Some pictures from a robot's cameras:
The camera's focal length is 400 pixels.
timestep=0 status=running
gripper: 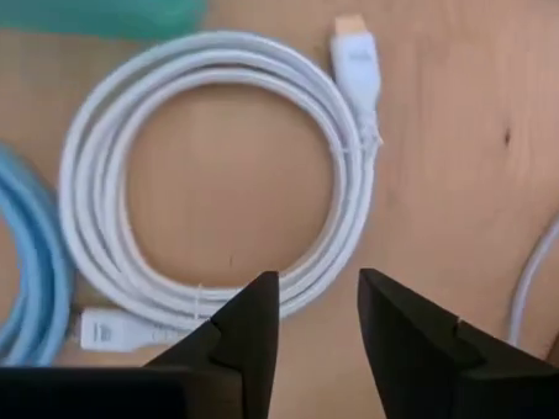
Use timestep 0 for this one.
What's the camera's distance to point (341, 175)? Approximately 7.1 inches
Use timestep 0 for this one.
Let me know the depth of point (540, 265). Approximately 7.9 inches
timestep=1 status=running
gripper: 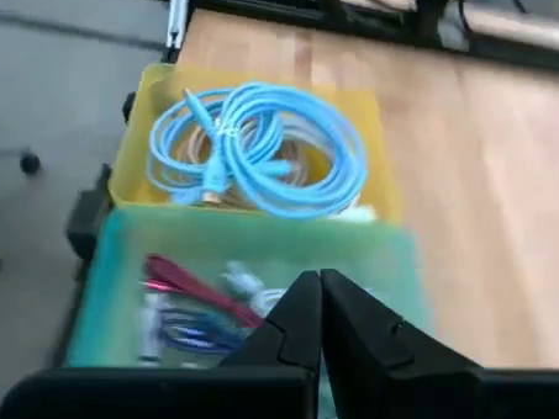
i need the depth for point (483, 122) Approximately 22.6 inches
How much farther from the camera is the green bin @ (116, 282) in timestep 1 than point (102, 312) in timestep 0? 5.9 inches
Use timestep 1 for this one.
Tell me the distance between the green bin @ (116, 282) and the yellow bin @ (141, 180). Approximately 4.4 inches
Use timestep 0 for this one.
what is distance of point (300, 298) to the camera Approximately 7.1 inches
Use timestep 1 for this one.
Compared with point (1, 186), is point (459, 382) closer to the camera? Yes
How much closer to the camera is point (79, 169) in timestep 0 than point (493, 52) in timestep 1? 19.5 inches
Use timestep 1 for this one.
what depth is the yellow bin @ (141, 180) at Approximately 15.6 inches
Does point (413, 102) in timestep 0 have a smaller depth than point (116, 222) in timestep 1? Yes
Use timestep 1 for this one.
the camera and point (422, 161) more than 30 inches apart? No
